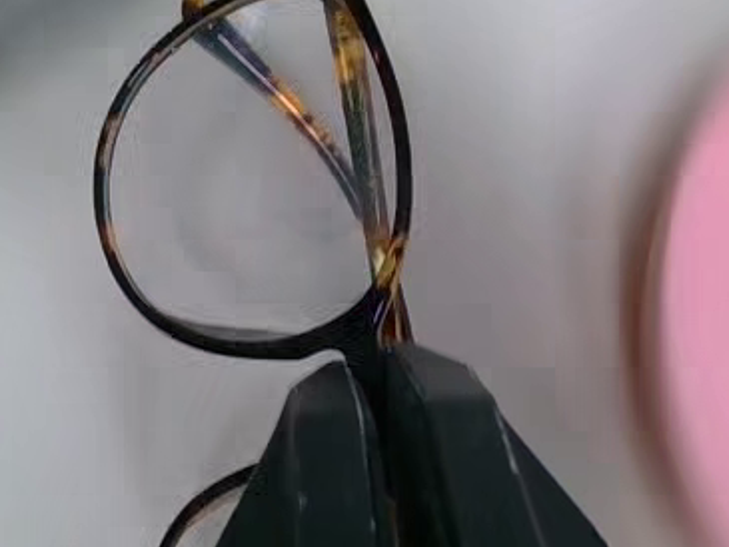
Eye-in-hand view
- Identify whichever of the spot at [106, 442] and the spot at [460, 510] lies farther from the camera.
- The spot at [106, 442].
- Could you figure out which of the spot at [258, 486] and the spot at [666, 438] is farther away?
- The spot at [666, 438].
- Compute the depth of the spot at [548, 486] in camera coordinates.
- 7 cm.
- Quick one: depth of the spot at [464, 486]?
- 7 cm.
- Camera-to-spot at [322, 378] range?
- 9 cm.
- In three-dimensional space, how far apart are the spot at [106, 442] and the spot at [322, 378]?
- 7 cm.
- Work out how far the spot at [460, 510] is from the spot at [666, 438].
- 13 cm.
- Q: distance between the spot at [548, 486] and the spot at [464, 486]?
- 1 cm.
